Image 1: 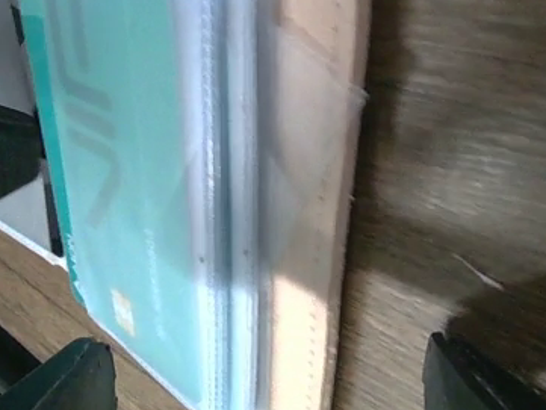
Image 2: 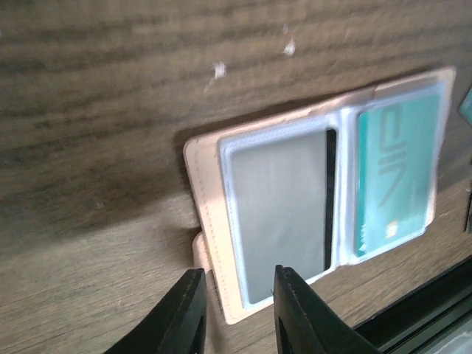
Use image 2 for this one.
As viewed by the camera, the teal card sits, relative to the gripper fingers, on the right.
